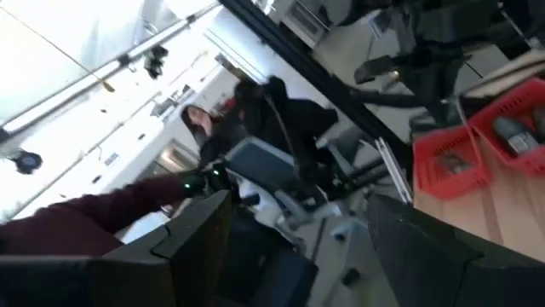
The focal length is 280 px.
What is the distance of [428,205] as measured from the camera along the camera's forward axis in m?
0.54

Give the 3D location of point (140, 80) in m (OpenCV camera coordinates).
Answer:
(-2.264, -1.277, 4.722)

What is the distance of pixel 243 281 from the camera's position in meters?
1.48

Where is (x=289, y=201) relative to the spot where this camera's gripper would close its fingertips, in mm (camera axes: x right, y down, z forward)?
(91, 255, 1513)

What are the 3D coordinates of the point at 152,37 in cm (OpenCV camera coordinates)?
(-127.9, -125.7, 292.9)

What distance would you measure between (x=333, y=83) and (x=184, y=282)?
578mm

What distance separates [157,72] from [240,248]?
13.474 ft

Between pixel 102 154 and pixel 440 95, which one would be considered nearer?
pixel 440 95

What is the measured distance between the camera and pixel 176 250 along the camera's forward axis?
61mm

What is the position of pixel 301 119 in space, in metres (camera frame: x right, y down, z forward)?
(0.157, -0.193, 1.523)

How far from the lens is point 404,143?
2.101ft

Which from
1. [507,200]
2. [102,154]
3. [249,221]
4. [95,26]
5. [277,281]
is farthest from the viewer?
[102,154]

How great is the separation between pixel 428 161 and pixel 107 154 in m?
4.63

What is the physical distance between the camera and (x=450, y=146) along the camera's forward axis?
1.852 ft

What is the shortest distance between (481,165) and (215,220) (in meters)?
0.52

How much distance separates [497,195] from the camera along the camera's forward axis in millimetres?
441

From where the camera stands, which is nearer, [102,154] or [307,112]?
[307,112]

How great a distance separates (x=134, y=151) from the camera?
4469mm

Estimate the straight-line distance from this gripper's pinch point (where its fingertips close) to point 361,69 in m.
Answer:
0.28

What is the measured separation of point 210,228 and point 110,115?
4.95m

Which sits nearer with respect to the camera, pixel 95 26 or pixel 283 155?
pixel 283 155

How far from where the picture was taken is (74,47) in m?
2.90

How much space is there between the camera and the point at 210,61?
16.671 feet

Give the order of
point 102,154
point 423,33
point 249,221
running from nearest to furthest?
point 423,33
point 249,221
point 102,154

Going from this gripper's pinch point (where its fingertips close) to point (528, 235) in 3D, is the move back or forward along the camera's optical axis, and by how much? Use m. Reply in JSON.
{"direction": "forward", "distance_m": 0.263}

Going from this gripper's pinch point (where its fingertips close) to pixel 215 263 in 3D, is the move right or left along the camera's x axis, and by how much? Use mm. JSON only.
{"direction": "left", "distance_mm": 29}

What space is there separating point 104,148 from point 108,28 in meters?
1.82
